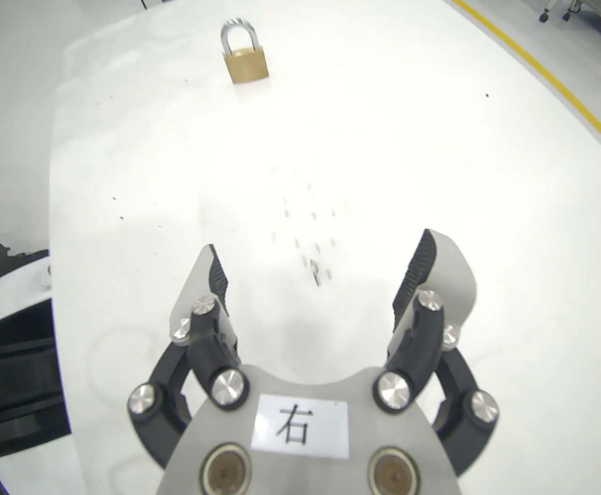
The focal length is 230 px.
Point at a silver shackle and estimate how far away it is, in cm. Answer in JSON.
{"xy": [238, 21], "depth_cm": 20.5}
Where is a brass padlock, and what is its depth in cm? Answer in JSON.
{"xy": [247, 64], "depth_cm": 24.2}
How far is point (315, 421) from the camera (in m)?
0.050
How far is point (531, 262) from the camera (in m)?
0.164
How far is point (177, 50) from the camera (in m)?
0.295
